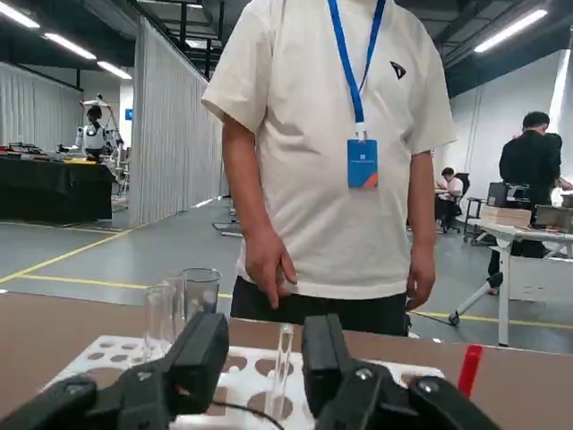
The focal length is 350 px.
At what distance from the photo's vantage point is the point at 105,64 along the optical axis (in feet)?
20.615

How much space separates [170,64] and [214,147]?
2.756m

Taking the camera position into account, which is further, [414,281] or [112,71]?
[112,71]

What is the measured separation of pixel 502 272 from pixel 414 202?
5.276 ft

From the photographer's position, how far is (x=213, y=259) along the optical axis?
3.411 metres

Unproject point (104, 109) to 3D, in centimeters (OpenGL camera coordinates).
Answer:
(-286.6, 168.8, -532.5)

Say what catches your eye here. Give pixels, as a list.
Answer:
- clear test tube (284,374)

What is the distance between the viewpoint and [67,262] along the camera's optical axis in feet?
9.535

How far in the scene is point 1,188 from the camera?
4.113 meters

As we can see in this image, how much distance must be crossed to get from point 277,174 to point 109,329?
36.4cm

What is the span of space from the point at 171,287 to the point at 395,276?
1.838 ft

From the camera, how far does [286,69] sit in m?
0.622

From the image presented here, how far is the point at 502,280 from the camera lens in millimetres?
1974

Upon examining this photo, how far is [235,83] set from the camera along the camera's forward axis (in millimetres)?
620

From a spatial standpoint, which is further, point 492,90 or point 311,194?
point 492,90

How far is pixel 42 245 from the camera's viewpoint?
3327mm

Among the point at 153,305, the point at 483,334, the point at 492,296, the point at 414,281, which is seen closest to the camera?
the point at 153,305

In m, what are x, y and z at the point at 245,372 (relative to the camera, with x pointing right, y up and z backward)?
(-0.025, -0.088, -0.198)
